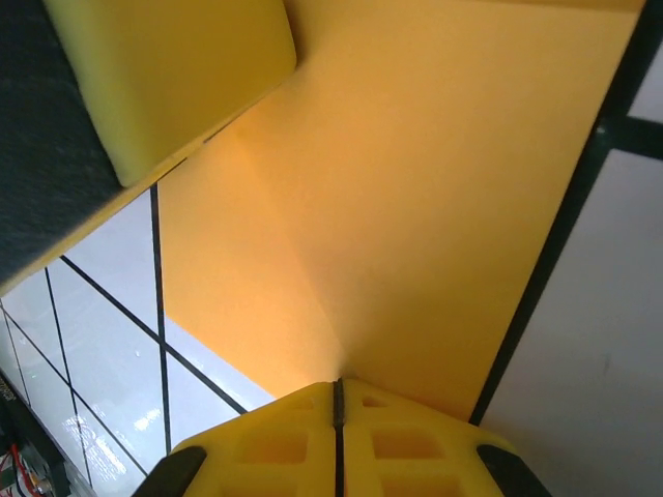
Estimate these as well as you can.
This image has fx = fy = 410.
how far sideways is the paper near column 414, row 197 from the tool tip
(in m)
It comes to 0.012 metres to the right.
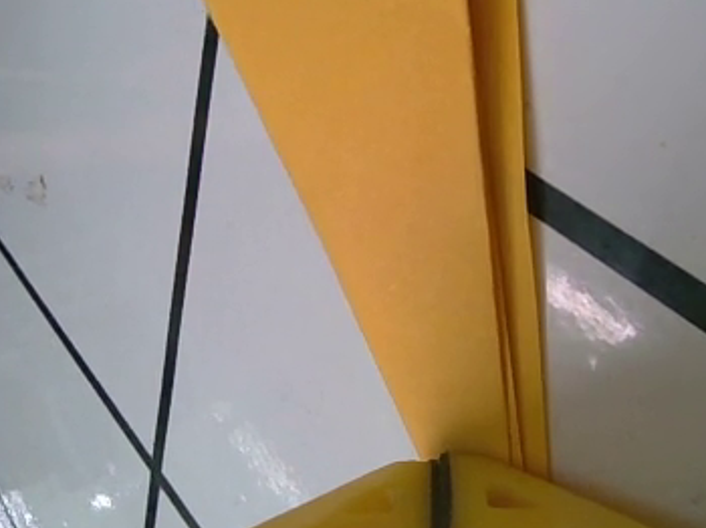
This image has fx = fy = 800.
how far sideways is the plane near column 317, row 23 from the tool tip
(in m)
It comes to 0.014 metres to the left.
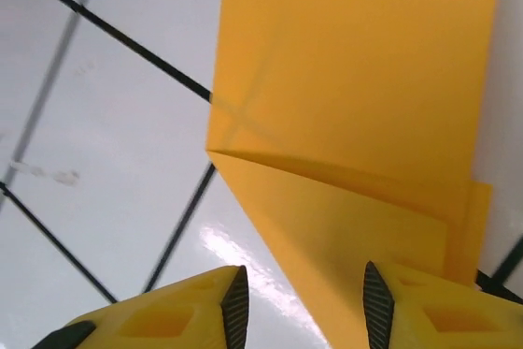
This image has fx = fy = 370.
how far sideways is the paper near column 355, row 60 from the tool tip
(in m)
It comes to 0.016 metres to the right.
